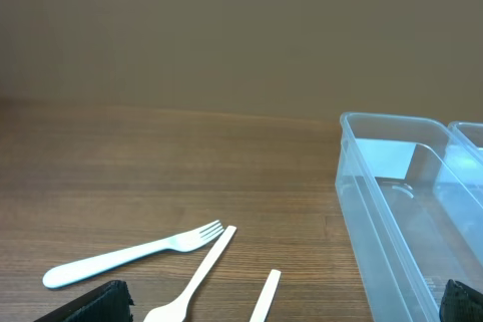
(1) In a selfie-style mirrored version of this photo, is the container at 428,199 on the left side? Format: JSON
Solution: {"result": "yes"}
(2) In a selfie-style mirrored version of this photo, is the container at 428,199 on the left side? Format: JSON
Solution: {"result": "yes"}
